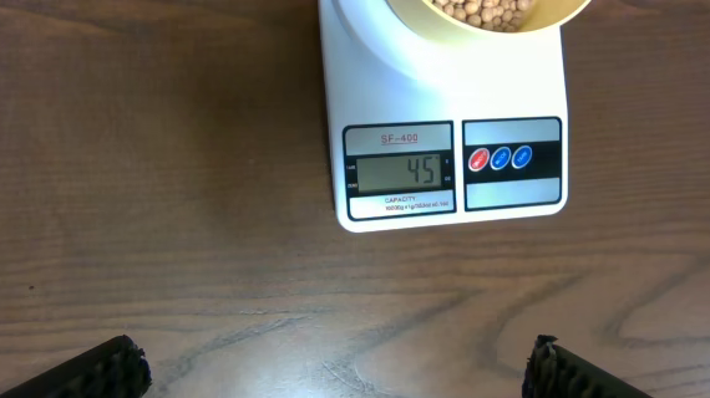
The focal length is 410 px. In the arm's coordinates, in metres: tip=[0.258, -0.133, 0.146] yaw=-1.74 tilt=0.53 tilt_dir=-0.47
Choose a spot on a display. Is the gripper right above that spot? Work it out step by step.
Display: at (402, 172)
Spot straight below the gripper: (294, 291)
Offset right in the image ~ 0.062 m
Offset up in the image ~ 0.072 m
Image right, in the arm's axes = (cos(yaw), sin(yaw)) = (cos(-1.74), sin(-1.74)) = (-0.168, -0.986)
Image up, in the arm's axes = (-sin(yaw), cos(yaw)) = (0.986, -0.168)
Move = offset right * image right + offset up * image up = 0.062 * (-0.168, -0.986) + 0.072 * (0.986, -0.168) = (0.061, -0.073) m
Target = tip + move = (0.258, -0.133) + (0.061, -0.073) = (0.319, -0.206) m
Distance to move = sqrt(0.061**2 + (-0.073)**2) = 0.095 m
Lined up (within 0.02 m)? 0.095 >= 0.02, so no
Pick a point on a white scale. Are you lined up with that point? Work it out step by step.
White scale: at (450, 112)
Spot straight below the gripper: (294, 291)
Offset right in the image ~ 0.089 m
Offset up in the image ~ 0.109 m
Image right, in the arm's axes = (cos(yaw), sin(yaw)) = (cos(-1.74), sin(-1.74)) = (-0.168, -0.986)
Image up, in the arm's axes = (-sin(yaw), cos(yaw)) = (0.986, -0.168)
Move = offset right * image right + offset up * image up = 0.089 * (-0.168, -0.986) + 0.109 * (0.986, -0.168) = (0.093, -0.106) m
Target = tip + move = (0.258, -0.133) + (0.093, -0.106) = (0.351, -0.239) m
Distance to move = sqrt(0.093**2 + (-0.106)**2) = 0.141 m
Lined up (within 0.02 m)? 0.141 >= 0.02, so no
